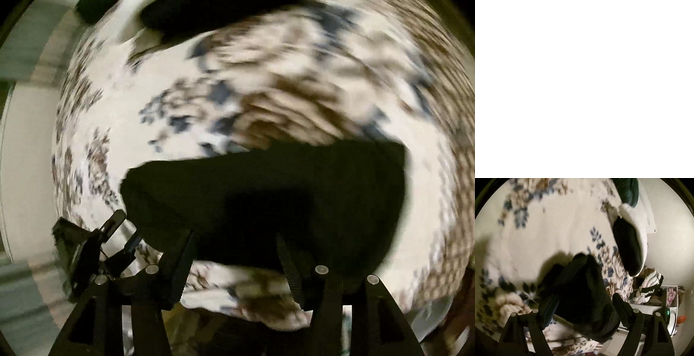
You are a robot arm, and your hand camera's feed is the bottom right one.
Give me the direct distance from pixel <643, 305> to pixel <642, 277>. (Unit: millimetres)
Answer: 942 mm.
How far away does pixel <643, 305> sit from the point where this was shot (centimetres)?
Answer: 184.8 cm.
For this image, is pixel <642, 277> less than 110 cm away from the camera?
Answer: No.
